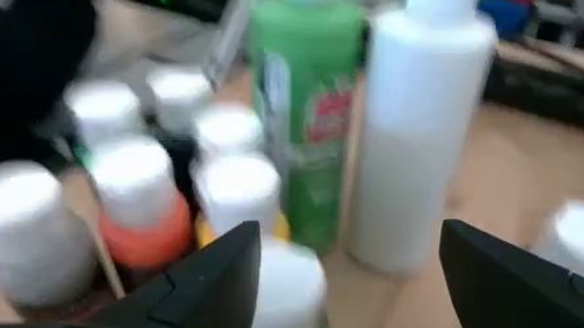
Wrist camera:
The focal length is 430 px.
Suppose the tall green bottle @ (307,28) stays put and the orange bottle @ (143,220) is blown away from it. Would the orange bottle @ (143,220) drift to the right in the photo? Return JSON.
Answer:
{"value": "no"}
After rotating the image 180 degrees, would the orange bottle @ (143,220) be shown higher than the tall green bottle @ (307,28)? Return JSON.
Answer:
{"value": "yes"}
If a loop walks image rows from top to bottom, which of the tall green bottle @ (307,28) or the orange bottle @ (143,220) does it hit last? Return JSON.
Answer:
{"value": "the orange bottle"}
A vertical line sweeps across the photo from right to left. Which does it reach last, the orange bottle @ (143,220) or the tall green bottle @ (307,28)? Return JSON.
Answer:
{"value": "the orange bottle"}
